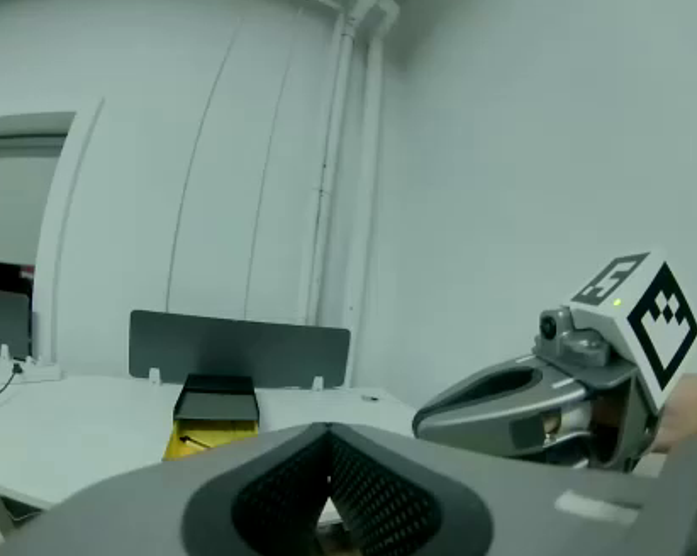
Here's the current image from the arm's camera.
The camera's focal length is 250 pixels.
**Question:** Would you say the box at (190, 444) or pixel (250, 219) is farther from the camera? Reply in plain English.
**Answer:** That would be pixel (250, 219).

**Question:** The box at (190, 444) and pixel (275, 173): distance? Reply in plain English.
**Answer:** It comes to 101.6 cm.

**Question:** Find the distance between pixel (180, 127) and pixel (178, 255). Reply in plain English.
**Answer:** I get 55.0 cm.

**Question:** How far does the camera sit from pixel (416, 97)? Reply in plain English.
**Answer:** Roughly 127.1 cm from the viewpoint.

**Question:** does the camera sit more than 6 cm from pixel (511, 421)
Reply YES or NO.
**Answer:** YES.

